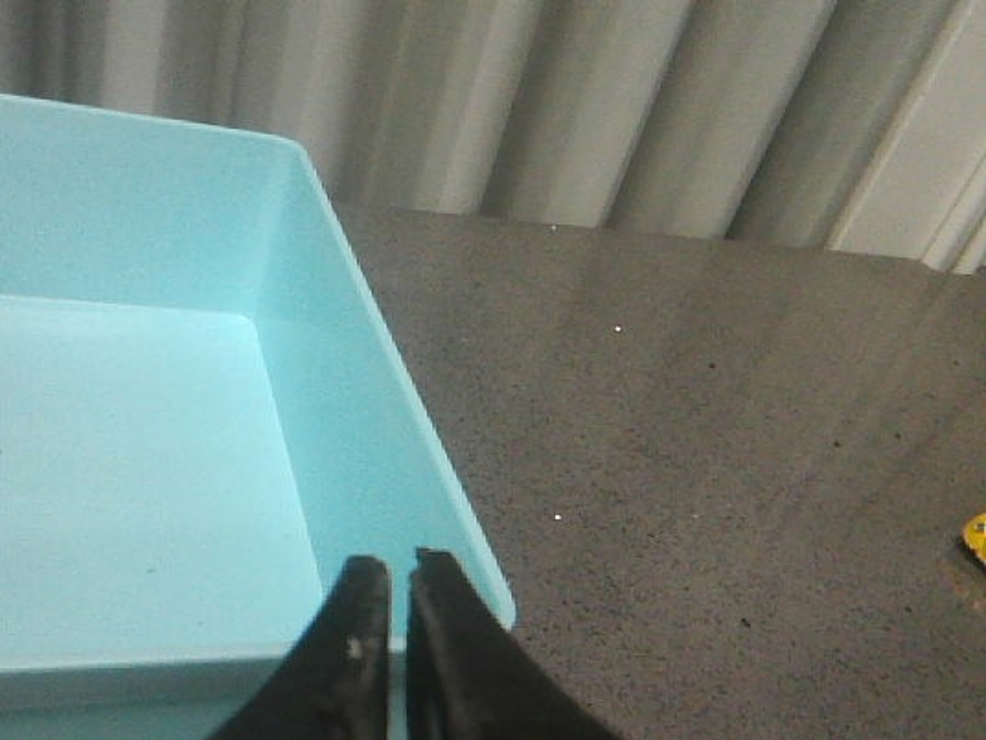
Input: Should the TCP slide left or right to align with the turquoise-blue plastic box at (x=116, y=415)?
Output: Left
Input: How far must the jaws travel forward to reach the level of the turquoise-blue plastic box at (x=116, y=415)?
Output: About 28.3 centimetres
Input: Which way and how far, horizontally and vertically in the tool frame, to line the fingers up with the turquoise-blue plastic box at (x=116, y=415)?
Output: 12.1 centimetres to the left / 7.4 centimetres down
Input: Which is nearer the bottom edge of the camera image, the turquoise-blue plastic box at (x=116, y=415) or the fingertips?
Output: The fingertips
